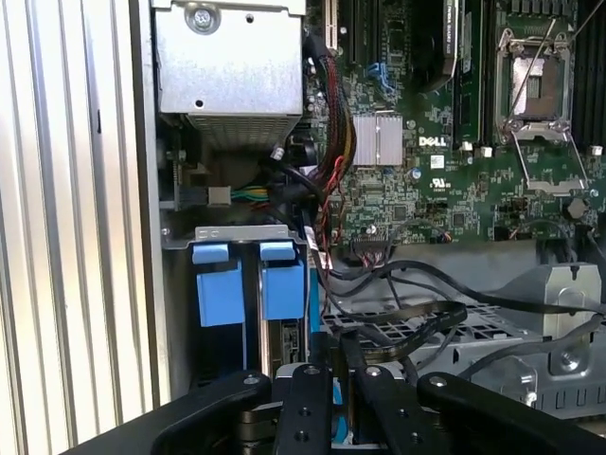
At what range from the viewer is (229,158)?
0.301 m

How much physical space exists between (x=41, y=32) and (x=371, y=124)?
0.899 feet

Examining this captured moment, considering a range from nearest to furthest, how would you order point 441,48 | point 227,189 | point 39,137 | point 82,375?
point 227,189 → point 441,48 → point 39,137 → point 82,375

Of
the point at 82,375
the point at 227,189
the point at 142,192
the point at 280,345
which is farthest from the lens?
the point at 82,375

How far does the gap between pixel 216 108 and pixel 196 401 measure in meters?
0.119

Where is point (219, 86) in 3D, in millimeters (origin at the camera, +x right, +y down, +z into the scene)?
(-36, -63, 163)

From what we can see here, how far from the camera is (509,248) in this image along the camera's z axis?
375 millimetres

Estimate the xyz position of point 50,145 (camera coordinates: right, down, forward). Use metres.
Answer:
(-0.203, -0.070, 0.300)

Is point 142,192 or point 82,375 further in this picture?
point 82,375

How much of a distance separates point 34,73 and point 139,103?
0.212m

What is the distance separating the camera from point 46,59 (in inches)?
11.58

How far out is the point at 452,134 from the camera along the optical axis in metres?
0.340

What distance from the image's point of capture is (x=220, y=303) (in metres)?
0.181

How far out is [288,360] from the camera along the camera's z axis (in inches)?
7.66

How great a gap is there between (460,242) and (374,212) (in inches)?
3.63

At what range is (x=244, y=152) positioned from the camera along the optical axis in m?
0.298

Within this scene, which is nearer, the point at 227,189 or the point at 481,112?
the point at 227,189

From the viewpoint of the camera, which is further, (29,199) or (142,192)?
(29,199)

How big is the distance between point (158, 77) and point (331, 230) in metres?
0.199

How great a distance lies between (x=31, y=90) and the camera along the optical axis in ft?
0.964

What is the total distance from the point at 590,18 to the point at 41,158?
0.504 metres

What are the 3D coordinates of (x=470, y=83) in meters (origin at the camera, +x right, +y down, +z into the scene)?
(0.144, -0.127, 0.318)

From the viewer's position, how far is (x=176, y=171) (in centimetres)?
18.9
